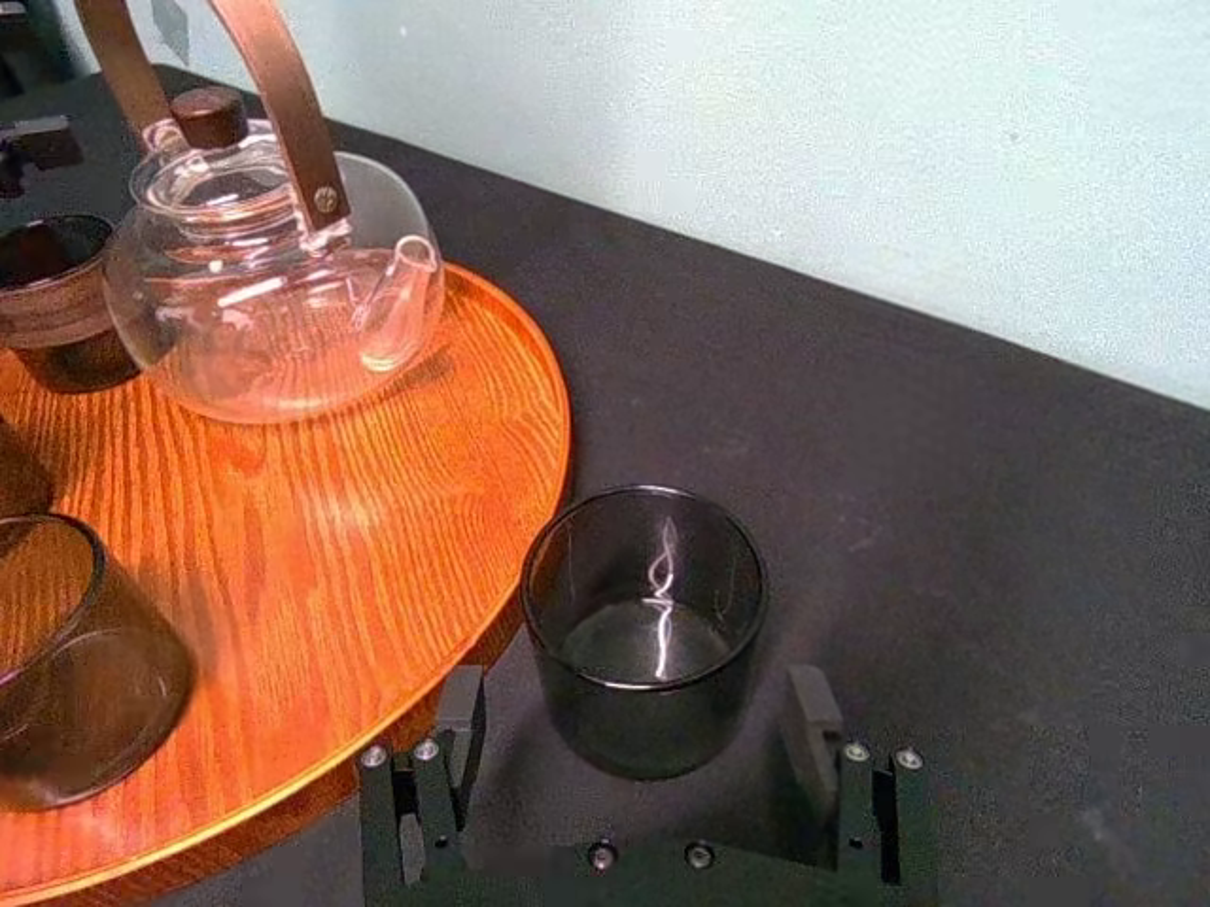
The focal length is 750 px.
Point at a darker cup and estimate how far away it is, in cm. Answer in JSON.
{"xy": [645, 577], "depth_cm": 25.1}
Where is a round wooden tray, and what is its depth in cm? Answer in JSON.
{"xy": [329, 558], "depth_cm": 27.8}
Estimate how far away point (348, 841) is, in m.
0.208
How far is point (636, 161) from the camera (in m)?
0.427
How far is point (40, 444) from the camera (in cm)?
33.4
